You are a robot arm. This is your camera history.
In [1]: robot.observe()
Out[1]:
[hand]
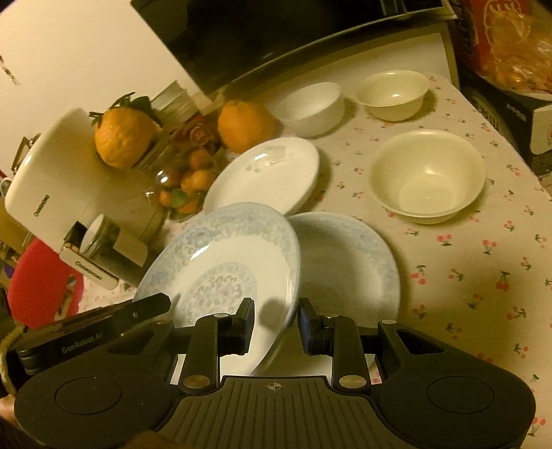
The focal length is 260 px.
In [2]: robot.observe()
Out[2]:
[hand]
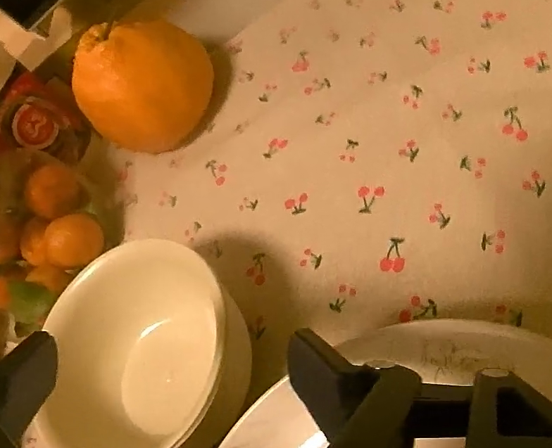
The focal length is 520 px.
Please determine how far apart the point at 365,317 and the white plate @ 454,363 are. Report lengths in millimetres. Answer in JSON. {"estimate_mm": 70}
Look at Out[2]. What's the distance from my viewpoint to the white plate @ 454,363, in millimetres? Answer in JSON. {"estimate_mm": 161}
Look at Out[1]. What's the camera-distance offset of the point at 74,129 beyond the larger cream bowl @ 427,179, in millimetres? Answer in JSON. {"estimate_mm": 90}
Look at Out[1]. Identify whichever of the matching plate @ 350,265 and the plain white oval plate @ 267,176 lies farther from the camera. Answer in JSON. {"estimate": "plain white oval plate"}
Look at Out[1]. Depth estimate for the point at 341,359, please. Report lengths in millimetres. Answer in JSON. {"estimate_mm": 65}
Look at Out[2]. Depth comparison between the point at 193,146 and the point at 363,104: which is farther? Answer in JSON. {"estimate": "point at 193,146"}
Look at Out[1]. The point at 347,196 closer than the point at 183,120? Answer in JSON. {"estimate": true}
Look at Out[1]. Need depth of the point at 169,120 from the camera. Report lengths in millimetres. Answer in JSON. {"estimate_mm": 410}
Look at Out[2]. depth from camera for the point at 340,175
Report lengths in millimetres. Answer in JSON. {"estimate_mm": 271}
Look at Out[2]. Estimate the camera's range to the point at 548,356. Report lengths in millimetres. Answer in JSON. {"estimate_mm": 137}
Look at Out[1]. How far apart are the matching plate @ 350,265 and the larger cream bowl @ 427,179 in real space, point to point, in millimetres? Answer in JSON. {"estimate_mm": 125}
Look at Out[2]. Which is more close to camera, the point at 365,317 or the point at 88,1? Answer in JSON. {"estimate": "point at 365,317"}
